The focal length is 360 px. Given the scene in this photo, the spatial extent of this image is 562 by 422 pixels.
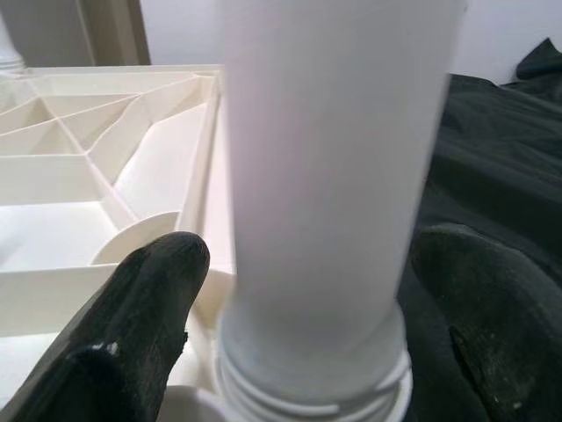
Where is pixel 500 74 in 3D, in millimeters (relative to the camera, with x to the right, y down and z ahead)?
(334, -199, 544)

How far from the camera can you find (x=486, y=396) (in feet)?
0.215

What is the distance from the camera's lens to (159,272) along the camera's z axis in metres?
0.072

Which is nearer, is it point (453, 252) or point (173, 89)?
point (453, 252)

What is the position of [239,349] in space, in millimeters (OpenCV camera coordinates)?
(-8, 28, 70)

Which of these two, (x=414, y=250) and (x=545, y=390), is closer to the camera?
(x=545, y=390)

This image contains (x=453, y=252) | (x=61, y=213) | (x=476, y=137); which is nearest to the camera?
(x=453, y=252)

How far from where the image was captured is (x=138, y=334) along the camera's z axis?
0.061 metres

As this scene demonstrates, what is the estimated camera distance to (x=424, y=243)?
0.091 meters

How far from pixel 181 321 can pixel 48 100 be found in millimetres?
452

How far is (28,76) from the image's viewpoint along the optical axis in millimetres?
423

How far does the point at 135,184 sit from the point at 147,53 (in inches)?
16.01

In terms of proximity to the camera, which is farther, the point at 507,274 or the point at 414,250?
the point at 414,250

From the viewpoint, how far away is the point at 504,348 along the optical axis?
64 mm

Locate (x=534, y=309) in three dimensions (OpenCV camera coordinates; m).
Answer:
(0.043, 0.018, 0.061)

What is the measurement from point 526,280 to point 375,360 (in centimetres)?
3.1

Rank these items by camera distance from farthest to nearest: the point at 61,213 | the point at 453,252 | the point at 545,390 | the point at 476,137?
the point at 476,137
the point at 61,213
the point at 453,252
the point at 545,390

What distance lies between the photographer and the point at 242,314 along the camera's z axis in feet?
0.222

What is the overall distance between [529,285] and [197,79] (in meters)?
0.460

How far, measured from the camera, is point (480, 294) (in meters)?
0.071

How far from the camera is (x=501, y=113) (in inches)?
14.97
